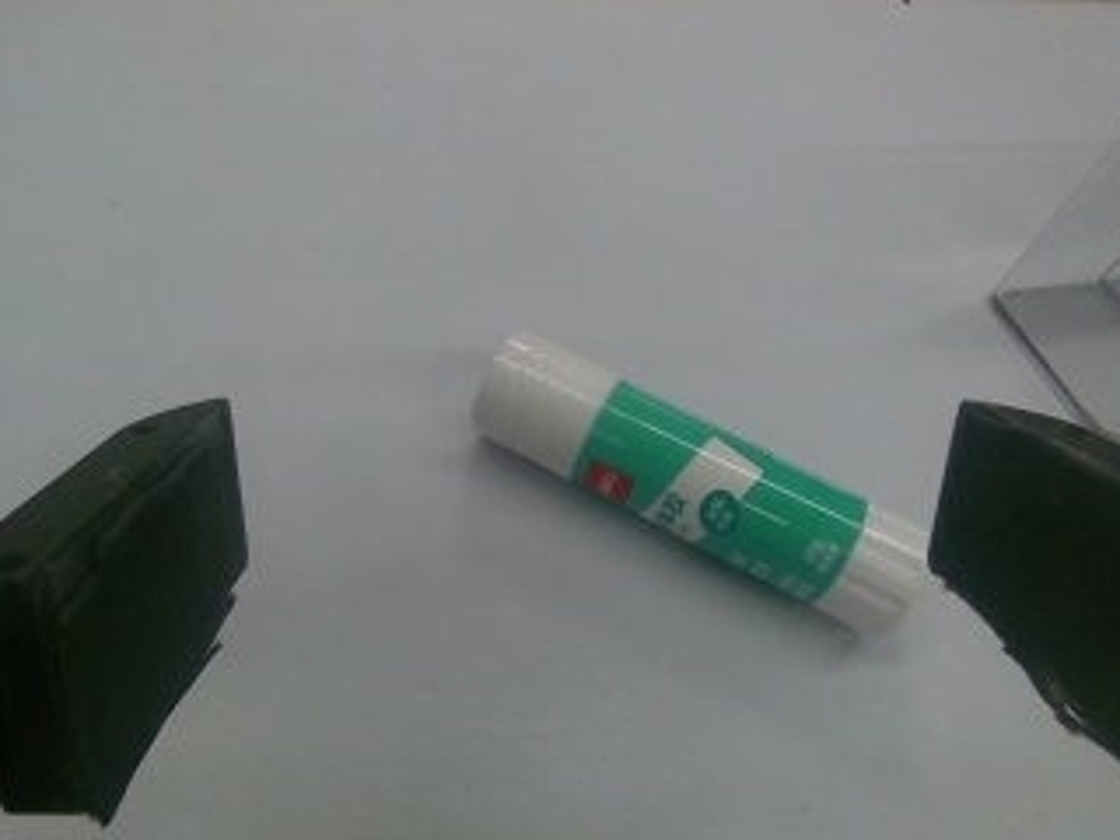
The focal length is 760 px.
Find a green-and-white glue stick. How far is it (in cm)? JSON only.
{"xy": [799, 533], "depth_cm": 15.0}
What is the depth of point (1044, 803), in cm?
14.6
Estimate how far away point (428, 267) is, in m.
0.217
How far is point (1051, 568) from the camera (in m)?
0.078
